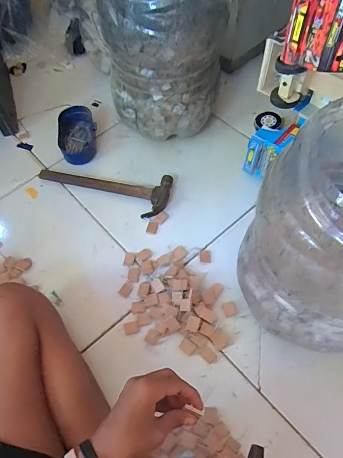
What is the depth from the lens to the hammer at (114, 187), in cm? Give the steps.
Edge pixels: (38, 177), (173, 183)
Real size parallel to the image plane: about 29.2 cm
Size in the image = sqrt((173 - 38)^2 + (183 - 177)^2) = 135 px
Focal length: about 340 px
Distance from the camera = focal length * real size / size in the image = 340 * 29.2 / 135 = 73.5 cm
